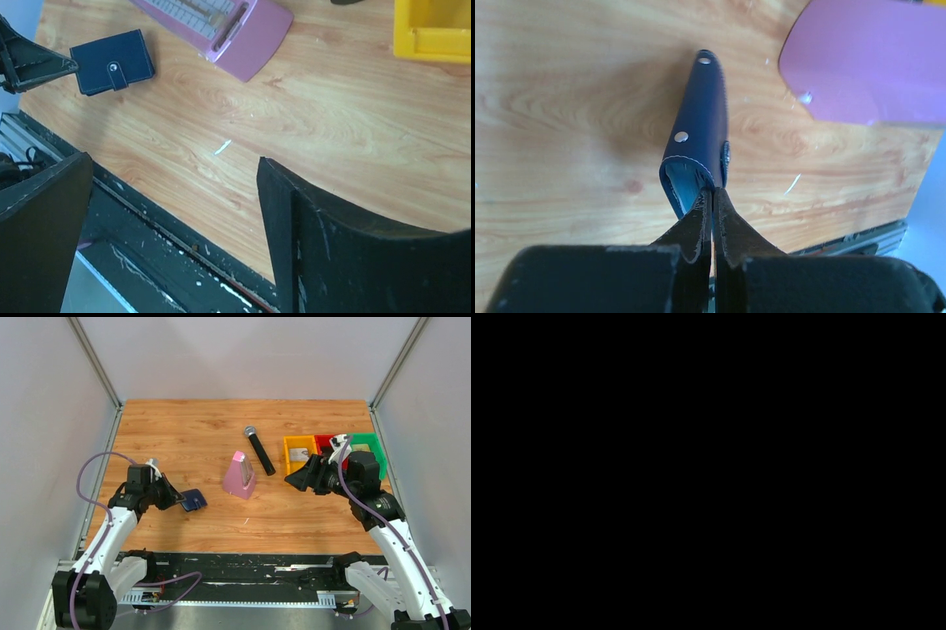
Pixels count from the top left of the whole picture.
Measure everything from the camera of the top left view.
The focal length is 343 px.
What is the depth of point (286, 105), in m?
0.368
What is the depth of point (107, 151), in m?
0.555
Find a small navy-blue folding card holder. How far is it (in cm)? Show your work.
Location: (91, 67)
Opposite edges: (77, 73), (149, 53)
Size in pixels = sqrt((149 - 77)^2 + (73 - 53)^2) = 75 px
True size ≈ 10.4 cm
Distance from the camera = focal length * true size / size in pixels = 343 * 10.4 / 75 = 47.6 cm
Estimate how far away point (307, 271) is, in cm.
8.7
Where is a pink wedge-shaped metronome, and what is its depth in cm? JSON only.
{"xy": [195, 3], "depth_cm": 30.0}
